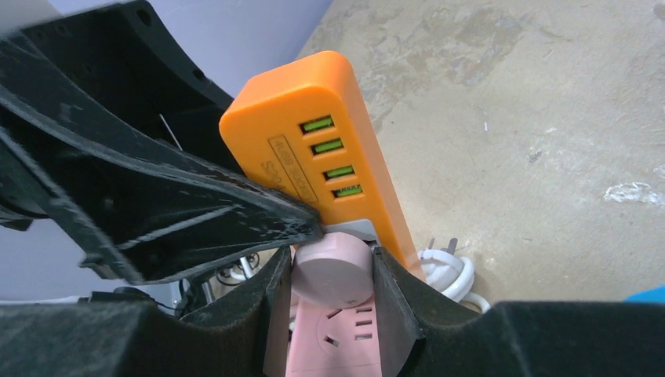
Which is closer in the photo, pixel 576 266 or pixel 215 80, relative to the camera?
pixel 576 266

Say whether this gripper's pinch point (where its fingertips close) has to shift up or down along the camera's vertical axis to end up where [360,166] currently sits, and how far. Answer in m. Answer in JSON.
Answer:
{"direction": "up", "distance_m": 0.036}

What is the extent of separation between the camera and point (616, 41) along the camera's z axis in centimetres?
24.2

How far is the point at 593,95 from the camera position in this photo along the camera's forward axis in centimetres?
24.0

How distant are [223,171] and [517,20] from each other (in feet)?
1.03

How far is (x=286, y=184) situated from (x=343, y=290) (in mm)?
53

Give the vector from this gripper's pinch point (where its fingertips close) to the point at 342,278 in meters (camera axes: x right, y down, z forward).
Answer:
(0.003, 0.009, -0.006)

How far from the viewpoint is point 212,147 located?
0.588ft

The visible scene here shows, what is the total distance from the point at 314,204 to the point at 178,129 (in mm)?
92

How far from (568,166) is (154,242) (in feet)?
0.84

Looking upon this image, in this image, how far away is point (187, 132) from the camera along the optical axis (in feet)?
0.57

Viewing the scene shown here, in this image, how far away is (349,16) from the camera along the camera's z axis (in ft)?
1.74

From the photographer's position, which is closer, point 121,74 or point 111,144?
point 111,144

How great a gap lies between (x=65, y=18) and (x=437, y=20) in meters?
0.36

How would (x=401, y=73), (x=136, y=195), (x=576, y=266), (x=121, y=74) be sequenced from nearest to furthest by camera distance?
(x=136, y=195) < (x=121, y=74) < (x=576, y=266) < (x=401, y=73)

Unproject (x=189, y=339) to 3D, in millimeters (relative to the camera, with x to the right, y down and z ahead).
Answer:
(-19, 19, 43)

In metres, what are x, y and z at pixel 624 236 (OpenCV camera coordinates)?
(0.169, 0.025, 0.199)

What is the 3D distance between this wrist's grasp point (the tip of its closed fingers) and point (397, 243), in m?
0.03

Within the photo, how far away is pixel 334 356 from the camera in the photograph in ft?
0.47

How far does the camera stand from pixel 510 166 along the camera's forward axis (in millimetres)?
262

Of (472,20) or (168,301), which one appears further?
(168,301)

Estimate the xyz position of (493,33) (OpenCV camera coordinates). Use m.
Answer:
(0.148, -0.152, 0.322)

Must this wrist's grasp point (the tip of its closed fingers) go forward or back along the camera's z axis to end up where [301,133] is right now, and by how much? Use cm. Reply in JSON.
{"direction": "back", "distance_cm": 3.4}

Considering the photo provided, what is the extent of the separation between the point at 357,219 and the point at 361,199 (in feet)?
0.03

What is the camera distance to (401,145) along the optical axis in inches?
13.78

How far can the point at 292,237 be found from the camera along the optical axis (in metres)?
0.13

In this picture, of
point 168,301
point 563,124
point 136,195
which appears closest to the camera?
point 136,195
